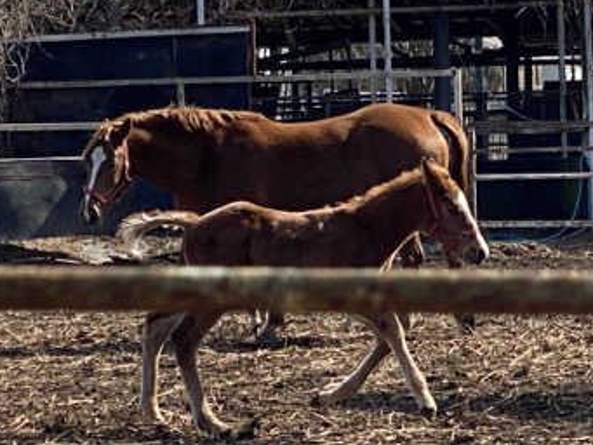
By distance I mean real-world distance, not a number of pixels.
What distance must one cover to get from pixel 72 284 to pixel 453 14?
2257 centimetres

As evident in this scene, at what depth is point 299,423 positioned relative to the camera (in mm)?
7945

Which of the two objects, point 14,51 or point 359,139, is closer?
point 359,139

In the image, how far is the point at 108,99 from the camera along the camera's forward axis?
65.0ft

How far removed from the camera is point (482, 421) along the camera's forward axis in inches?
310

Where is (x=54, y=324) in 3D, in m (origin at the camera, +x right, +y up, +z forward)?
(-1.72, -0.73, 12.33)

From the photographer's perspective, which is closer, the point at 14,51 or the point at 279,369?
the point at 279,369

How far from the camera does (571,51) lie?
28.1 meters

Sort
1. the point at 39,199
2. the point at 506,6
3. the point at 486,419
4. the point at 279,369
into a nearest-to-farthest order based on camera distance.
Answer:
the point at 486,419 → the point at 279,369 → the point at 39,199 → the point at 506,6

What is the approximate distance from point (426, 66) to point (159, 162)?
54.8 feet

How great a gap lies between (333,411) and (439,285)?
21.6 ft

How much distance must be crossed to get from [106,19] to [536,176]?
22.4ft

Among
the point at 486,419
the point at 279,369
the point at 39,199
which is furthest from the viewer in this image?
the point at 39,199

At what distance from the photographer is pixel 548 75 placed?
39790 mm

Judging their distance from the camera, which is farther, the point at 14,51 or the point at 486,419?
the point at 14,51

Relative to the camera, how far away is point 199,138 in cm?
1100

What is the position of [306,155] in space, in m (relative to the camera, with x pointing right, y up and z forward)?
(0.07, 0.43, 11.23)

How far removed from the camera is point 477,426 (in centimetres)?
775

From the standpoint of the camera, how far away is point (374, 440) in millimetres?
7467

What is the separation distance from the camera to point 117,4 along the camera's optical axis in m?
22.2

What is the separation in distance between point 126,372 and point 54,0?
501 inches

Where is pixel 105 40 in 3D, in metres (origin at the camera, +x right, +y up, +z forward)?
(-2.17, 2.06, 19.83)

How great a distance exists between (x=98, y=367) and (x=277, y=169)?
6.49 feet
